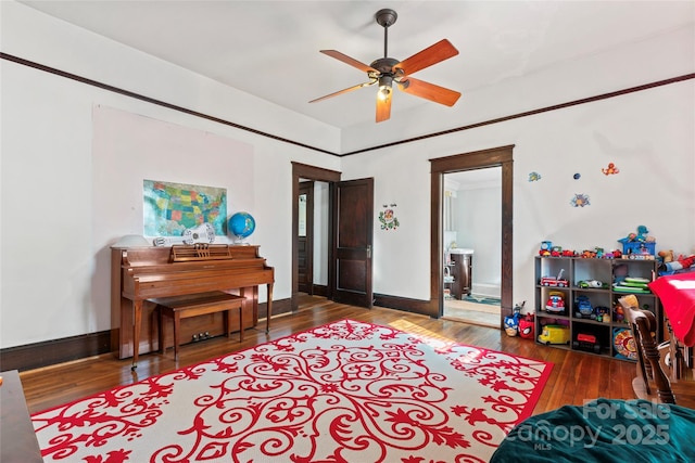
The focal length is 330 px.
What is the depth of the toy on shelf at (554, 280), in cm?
373.0
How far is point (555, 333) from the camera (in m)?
3.68
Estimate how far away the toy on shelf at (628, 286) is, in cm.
327.3
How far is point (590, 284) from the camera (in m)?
3.51
